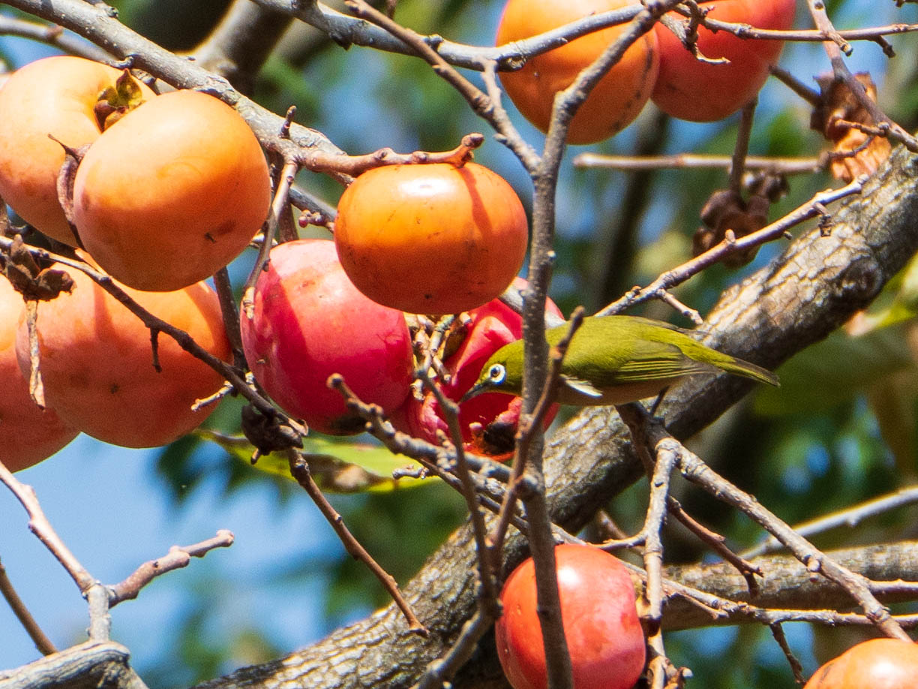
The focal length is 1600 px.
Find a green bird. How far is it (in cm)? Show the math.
Location: (616, 363)
Opposite edges: (481, 371), (770, 371)
Size in pixels = 770 - 481 = 289 px
Actual size: about 11.0 cm
Depth = focal length * actual size / size in pixels = 1600 * 11.0 / 289 = 60.9 cm
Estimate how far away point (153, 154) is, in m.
0.44
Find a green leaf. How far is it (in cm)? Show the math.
Location: (327, 463)
Opposite edges: (195, 434), (431, 481)
Size in pixels = sqrt((431 - 195)^2 + (481 - 434)^2) = 241 px
Actual size: about 10.0 cm
Depth = focal length * actual size / size in pixels = 1600 * 10.0 / 241 = 66.4 cm
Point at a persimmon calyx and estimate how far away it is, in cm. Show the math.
Location: (118, 100)
Opposite edges: (98, 124), (136, 79)
Size in pixels = sqrt((136 - 98)^2 + (124 - 79)^2) = 59 px
Actual size: about 1.8 cm
Depth = focal length * actual size / size in pixels = 1600 * 1.8 / 59 = 48.8 cm
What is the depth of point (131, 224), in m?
0.44
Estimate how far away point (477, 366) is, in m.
0.53
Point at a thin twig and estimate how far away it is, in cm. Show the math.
Location: (730, 247)
Opposite edges: (598, 315), (863, 181)
Size in pixels = sqrt((863 - 598)^2 + (315 - 181)^2) = 297 px
Actual size: about 9.5 cm
Depth = focal length * actual size / size in pixels = 1600 * 9.5 / 297 = 51.2 cm
